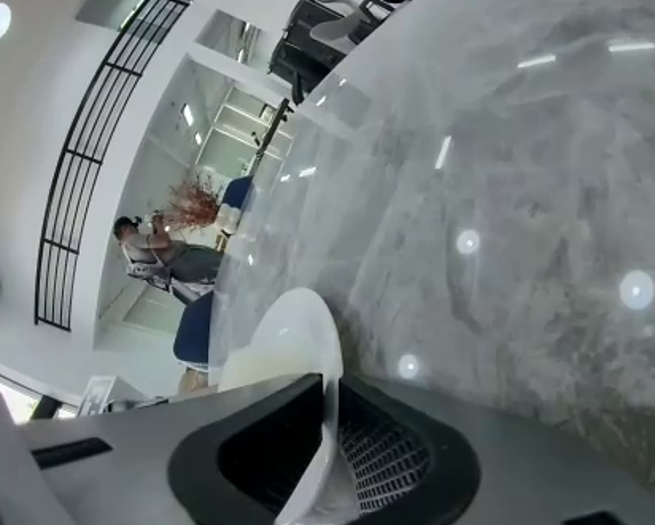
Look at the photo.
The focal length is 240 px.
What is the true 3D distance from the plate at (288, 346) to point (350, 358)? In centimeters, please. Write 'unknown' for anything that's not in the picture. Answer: I'd say 5.1 centimetres.
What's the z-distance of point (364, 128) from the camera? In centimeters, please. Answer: It's roughly 19.2 centimetres from the lens.
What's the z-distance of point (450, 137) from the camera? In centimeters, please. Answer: Close to 10.5 centimetres.
